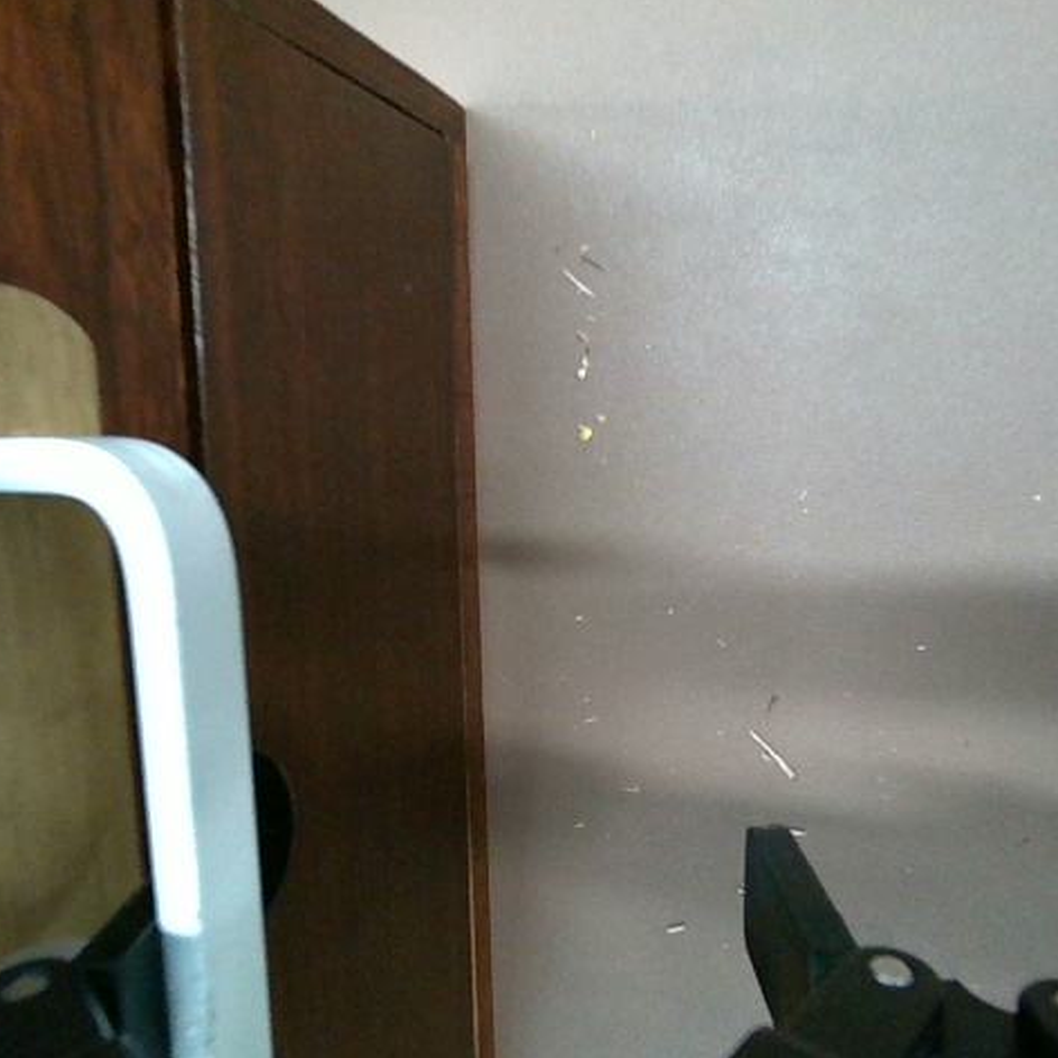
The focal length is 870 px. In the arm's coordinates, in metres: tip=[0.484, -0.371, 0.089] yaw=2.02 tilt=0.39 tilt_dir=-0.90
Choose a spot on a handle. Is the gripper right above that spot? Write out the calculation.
Handle: pixel (162, 514)
Spot straight below the gripper: (633, 692)
Gap right in the image ≈ -0.019 m
Gap up in the image ≈ 0.074 m
Image right, in the arm's axes = (cos(yaw), sin(yaw)) = (cos(2.02), sin(2.02)) = (-0.434, 0.901)
Image up, in the arm's axes = (-sin(yaw), cos(yaw)) = (-0.901, -0.434)
Move = gap right * image right + gap up * image up = -0.019 * (-0.434, 0.901) + 0.074 * (-0.901, -0.434) = (-0.058, -0.049) m
Target = tip + move = (0.484, -0.371) + (-0.058, -0.049) = (0.426, -0.420) m
Distance to move = sqrt((-0.058)^2 + (-0.049)^2) = 0.076 m
Lined up (within 0.02 m)? 0.076 >= 0.02, so no
